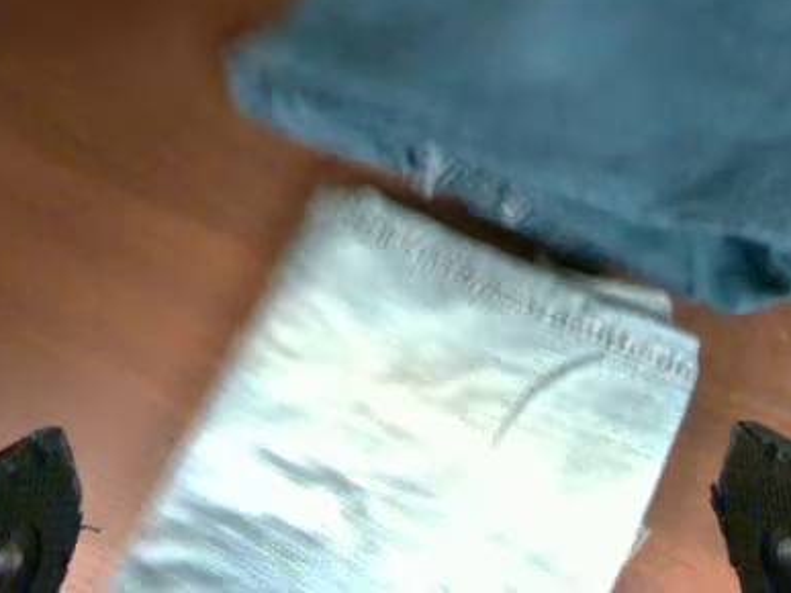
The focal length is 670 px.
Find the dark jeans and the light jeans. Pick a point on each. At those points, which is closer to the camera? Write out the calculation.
Dark jeans: pixel (587, 62), depth ≈ 36.0 cm
Light jeans: pixel (444, 409), depth ≈ 31.2 cm
Depths: 31.2 < 36.0
Answer: light jeans
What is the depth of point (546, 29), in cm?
36.5
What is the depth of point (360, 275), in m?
0.331
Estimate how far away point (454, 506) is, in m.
0.297
